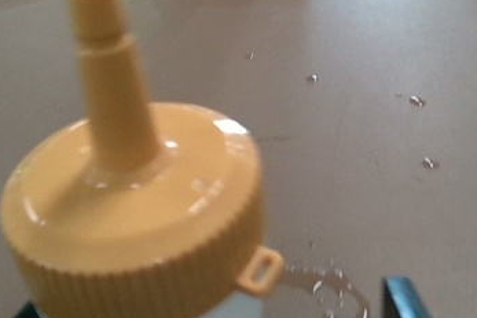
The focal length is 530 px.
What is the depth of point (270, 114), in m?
0.394
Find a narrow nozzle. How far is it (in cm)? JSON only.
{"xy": [120, 119], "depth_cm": 9.6}
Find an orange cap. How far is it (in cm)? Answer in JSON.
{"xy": [132, 219], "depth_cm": 9.2}
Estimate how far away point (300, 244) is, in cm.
29.0
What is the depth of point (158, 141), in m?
0.105
